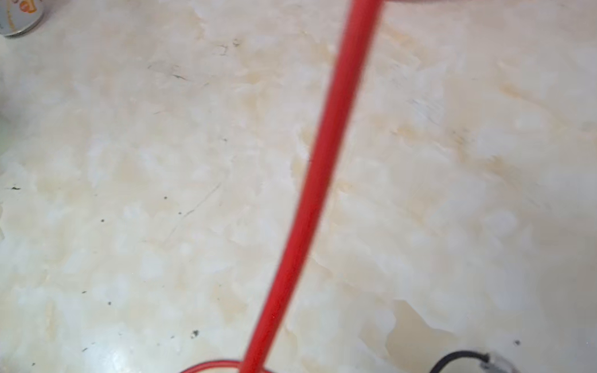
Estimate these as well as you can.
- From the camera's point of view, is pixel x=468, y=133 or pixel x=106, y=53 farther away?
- pixel x=106, y=53
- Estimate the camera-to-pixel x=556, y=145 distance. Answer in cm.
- roughly 25.5 cm
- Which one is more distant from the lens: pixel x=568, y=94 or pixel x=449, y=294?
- pixel x=568, y=94
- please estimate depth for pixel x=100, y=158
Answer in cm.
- roughly 28.5 cm
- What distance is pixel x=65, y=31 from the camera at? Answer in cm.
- roughly 38.3 cm
